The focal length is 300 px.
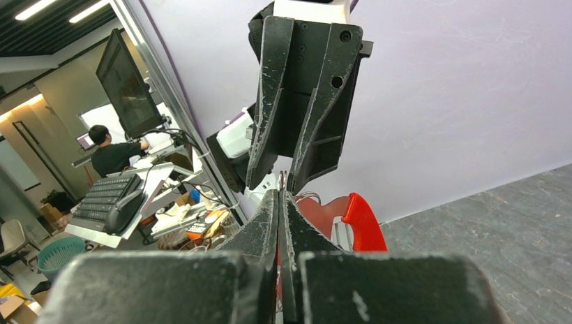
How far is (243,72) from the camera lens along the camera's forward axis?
745 mm

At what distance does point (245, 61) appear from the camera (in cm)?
73.4

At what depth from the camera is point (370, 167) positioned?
81.9cm

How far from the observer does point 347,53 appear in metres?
0.199

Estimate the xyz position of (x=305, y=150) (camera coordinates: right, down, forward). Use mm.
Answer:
(11, -7, 174)

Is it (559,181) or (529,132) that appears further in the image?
(529,132)

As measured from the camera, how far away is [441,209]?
2.491 feet

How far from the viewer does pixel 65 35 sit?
4457 millimetres

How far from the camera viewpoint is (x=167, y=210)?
1.386m

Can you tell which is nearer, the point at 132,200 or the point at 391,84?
the point at 132,200

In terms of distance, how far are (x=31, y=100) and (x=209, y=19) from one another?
5.833m

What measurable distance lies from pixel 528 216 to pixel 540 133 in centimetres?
25.9

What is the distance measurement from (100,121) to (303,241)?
15.926 feet

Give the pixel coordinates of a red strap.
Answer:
[357, 217]

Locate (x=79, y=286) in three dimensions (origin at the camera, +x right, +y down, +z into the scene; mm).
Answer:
(-22, 14, 32)

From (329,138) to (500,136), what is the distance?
74.7 centimetres

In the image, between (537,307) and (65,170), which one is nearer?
(537,307)

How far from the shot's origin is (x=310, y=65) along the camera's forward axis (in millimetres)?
215
